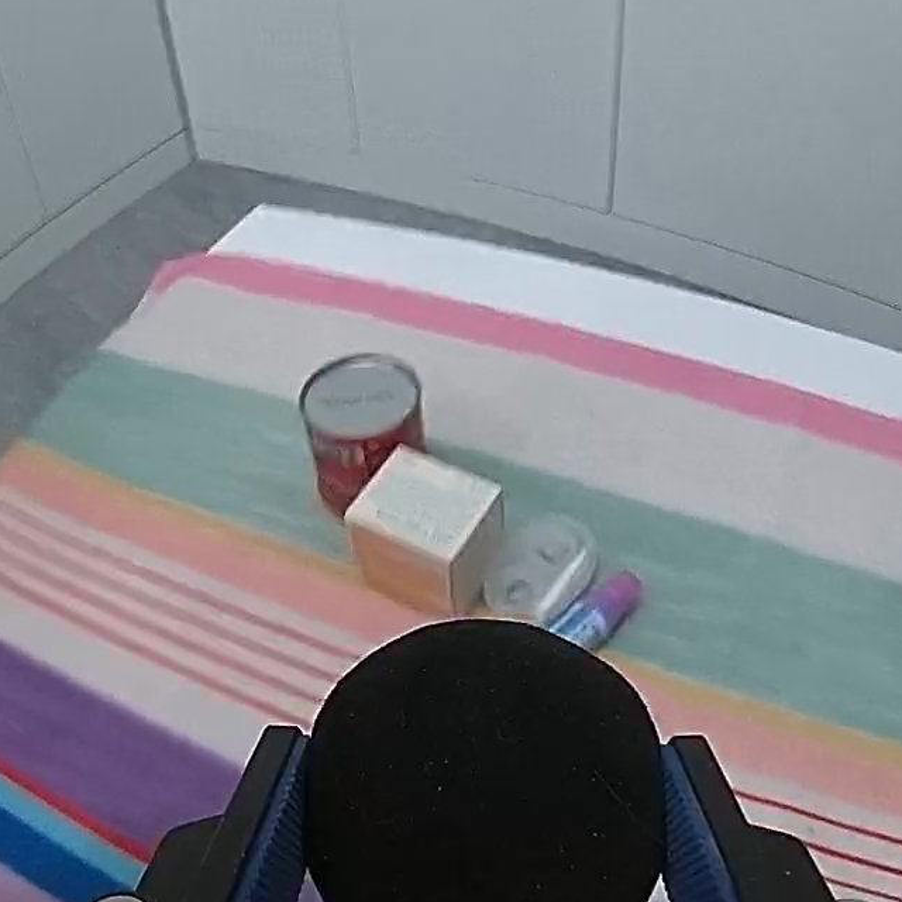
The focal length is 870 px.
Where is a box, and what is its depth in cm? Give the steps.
Position in the image: (427, 523)
Edges: (394, 597), (450, 465)
Size in the image = sqrt((450 - 394)**2 + (597 - 465)**2) = 143 px
Real size ~ 6.2 cm
Depth = focal length * real size / size in the image = 870 * 6.2 / 143 = 37.7 cm
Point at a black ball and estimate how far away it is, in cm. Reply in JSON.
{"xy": [482, 771], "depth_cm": 11.5}
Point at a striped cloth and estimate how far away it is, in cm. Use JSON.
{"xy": [842, 574], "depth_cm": 38.8}
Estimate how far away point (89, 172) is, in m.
1.394
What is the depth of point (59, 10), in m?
1.158
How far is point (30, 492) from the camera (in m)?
0.435
